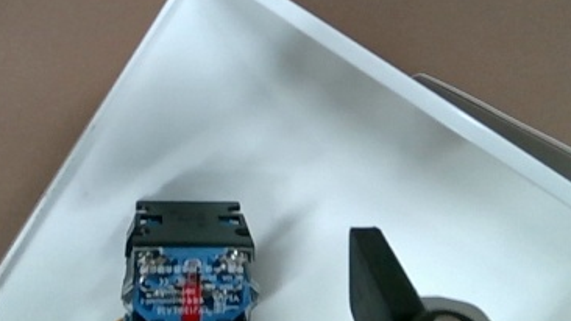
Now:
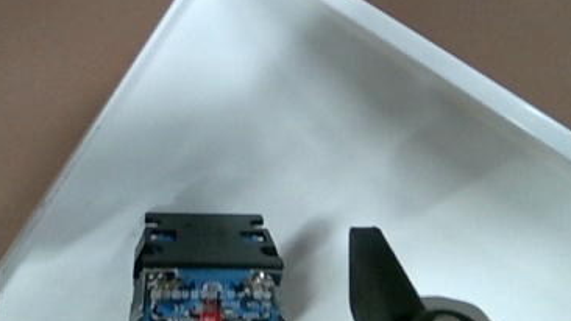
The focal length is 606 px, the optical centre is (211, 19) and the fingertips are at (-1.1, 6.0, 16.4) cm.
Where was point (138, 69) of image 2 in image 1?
[126, 77]
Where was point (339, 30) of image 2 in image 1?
[306, 43]
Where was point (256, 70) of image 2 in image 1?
[235, 76]
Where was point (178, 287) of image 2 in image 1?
[162, 263]
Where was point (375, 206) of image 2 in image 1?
[344, 197]
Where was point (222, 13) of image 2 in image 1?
[202, 26]
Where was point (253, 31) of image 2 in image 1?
[231, 42]
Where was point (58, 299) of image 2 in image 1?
[60, 279]
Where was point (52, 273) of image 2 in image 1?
[52, 257]
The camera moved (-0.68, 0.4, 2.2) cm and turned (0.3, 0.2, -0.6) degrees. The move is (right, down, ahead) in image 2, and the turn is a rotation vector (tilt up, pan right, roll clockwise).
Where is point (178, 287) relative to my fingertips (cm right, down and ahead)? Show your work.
In image 1: (162, 263)
Lens distortion: small
Corrected for the turn = (162, 263) rotated by (-0.3, -0.2, 0.6) degrees = (157, 266)
Shift in x = 157 - 178 = -21 px
Pixels from centre = 157 - 211 = -54 px
Depth = (focal length * move right - pixels from centre * move ahead) / shift = (606 * (-0.68) - (-54) * 2.2) / (-21) = (-412.08 - (-118.8)) / (-21) = -293.28 / (-21) = 14.0 cm
Right of the camera = (x - centre x) * depth / focal length = (178 - 211) * 14.0 / 606 = -0.8 cm
Down from the camera = (y - centre y) * depth / focal length = (287 - 19) * 14.0 / 606 = 6.2 cm
From the fingertips = (right, down, depth) - fingertips = (-0.8, 6.2, 14.0) - (-1.1, 6.0, 16.4) = (0.3, 0.2, -2.4) cm
Is that point where the fingertips would close? yes
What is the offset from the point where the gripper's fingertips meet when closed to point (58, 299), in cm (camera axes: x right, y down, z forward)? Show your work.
In image 1: (60, 279)
Lens distortion: small
Corrected for the turn = (60, 279) rotated by (-0.3, -0.2, 0.6) degrees = (55, 281)
Shift in y = 281 - 299 = -18 px
Pixels from centre = 281 - 19 = 262 px
Depth = (focal length * move down - pixels from centre * move ahead) / shift = (606 * 0.4 - 262 * 2.2) / (-18) = (242.4 - 576.4) / (-18) = -334 / (-18) = 18.6 cm
Right of the camera = (x - centre x) * depth / focal length = (58 - 211) * 18.6 / 606 = -4.7 cm
Down from the camera = (y - centre y) * depth / focal length = (299 - 19) * 18.6 / 606 = 8.6 cm
From the fingertips = (right, down, depth) - fingertips = (-4.7, 8.6, 18.6) - (-1.1, 6.0, 16.4) = (-3.6, 2.6, 2.2) cm
Is that point where the fingertips would close? no
